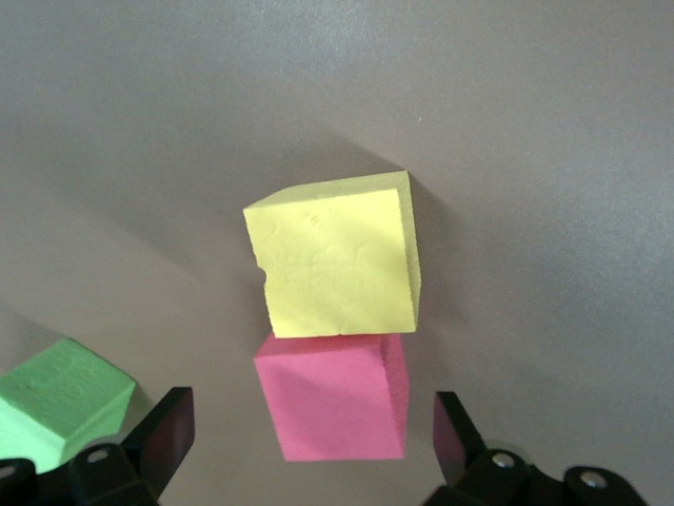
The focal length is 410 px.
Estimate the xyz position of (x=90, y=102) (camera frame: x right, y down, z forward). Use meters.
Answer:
(-0.142, -0.088, 0.229)

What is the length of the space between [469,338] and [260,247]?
12.7cm

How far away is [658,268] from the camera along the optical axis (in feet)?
0.63

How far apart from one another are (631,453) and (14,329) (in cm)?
41.4

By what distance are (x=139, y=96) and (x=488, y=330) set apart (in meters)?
0.23

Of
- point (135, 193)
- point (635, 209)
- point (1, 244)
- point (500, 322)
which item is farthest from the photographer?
point (1, 244)

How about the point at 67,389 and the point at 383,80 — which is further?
the point at 67,389

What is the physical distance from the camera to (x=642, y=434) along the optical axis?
0.22 metres

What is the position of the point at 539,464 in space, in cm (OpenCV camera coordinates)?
(11.8, 12.2, 23.9)

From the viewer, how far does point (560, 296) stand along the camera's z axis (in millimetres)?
206

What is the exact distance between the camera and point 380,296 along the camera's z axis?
16.3 cm

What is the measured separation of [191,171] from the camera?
0.23m

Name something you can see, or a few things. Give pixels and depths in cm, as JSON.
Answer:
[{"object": "green foam cube", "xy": [63, 401], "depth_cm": 25.2}]

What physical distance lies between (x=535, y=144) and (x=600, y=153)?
1.11 inches

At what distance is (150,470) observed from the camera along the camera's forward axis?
4.60 inches

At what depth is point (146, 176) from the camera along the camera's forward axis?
0.23 m

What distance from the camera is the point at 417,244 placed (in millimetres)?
213

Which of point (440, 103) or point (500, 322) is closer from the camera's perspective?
point (440, 103)
